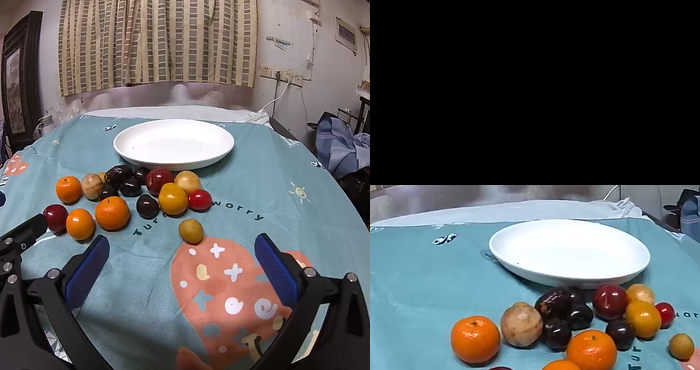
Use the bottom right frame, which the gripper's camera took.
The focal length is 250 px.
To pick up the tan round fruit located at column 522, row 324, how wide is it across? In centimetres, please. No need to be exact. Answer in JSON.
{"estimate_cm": 4}
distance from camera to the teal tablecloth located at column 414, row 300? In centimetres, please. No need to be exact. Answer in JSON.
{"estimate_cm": 31}
